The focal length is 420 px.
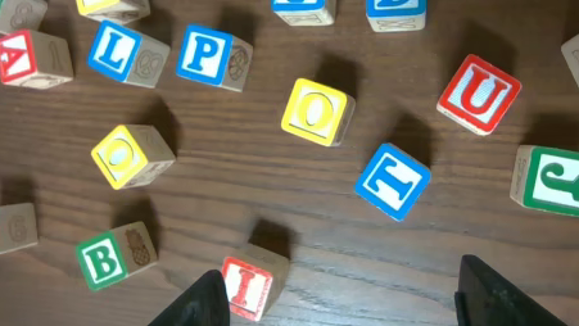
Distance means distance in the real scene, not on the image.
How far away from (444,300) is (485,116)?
0.361 feet

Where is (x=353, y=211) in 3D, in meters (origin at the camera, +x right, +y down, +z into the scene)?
(0.039, 0.029, 0.248)

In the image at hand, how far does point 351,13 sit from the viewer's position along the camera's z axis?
24.2 centimetres

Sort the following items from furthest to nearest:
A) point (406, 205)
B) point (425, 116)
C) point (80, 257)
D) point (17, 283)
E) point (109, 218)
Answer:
point (17, 283)
point (109, 218)
point (80, 257)
point (425, 116)
point (406, 205)

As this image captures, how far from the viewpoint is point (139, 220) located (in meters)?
0.294

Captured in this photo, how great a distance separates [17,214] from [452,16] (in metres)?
0.314

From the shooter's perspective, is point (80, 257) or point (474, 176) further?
point (80, 257)

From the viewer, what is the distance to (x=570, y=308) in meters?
0.214

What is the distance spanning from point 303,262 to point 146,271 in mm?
111

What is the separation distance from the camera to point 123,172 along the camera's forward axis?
0.259 metres

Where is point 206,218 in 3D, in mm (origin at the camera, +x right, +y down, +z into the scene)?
(-53, 36, 278)

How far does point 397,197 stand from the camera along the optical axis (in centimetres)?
21.0

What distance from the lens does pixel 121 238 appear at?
268mm

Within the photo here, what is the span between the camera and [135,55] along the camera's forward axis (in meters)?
0.253

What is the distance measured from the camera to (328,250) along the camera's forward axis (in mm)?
254

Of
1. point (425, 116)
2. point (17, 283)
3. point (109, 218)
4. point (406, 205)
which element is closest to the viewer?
point (406, 205)

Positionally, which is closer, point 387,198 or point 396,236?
point 387,198

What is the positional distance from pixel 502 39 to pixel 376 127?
85 millimetres

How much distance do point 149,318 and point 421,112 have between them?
0.225 meters

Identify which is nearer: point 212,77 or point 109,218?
point 212,77

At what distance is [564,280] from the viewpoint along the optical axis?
0.703 feet

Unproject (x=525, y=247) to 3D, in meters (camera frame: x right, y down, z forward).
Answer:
(0.131, 0.047, 0.219)
